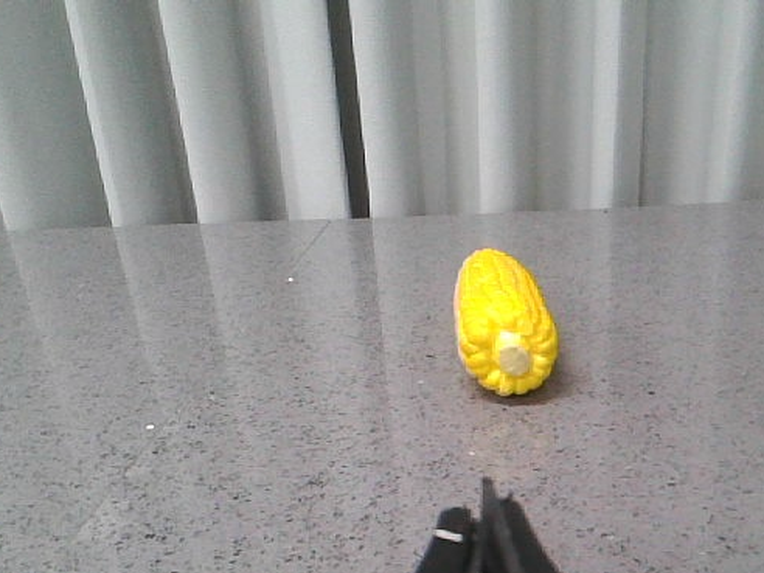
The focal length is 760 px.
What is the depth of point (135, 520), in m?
0.295
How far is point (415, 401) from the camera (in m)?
0.379
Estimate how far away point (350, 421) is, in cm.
36.3
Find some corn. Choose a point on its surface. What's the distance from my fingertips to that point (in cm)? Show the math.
Where the fingertips would meet: at (489, 564), depth ≈ 11.7 cm
Corn: at (505, 322), depth ≈ 36.0 cm
Ahead = object depth - fingertip depth = 36.0 - 11.7 = 24.3 cm
Right of the fingertips ≈ 1.4 cm
Down from the fingertips ≈ -4.7 cm
Total distance = sqrt(ahead^2 + right^2 + down^2) = sqrt(24.3^2 + 1.4^2 + (-4.7)^2) = 24.8 cm
